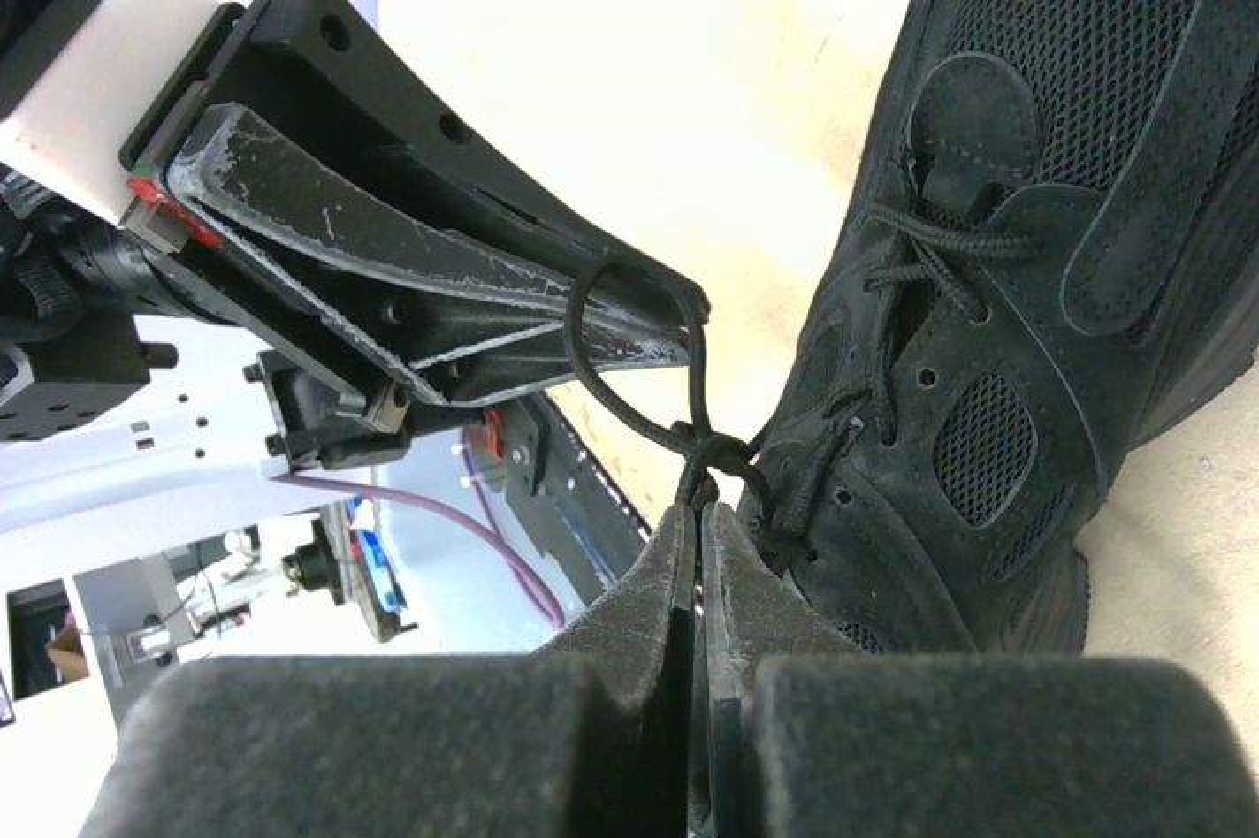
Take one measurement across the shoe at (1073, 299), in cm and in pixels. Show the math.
Real size ≈ 9.2 cm
Edges: (844, 222), (1251, 360)
Size in pixels = √((1251 − 844)² + (360 − 222)²) = 430 px
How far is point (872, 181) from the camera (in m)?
0.17
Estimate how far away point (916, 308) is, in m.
0.16
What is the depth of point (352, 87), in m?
0.17
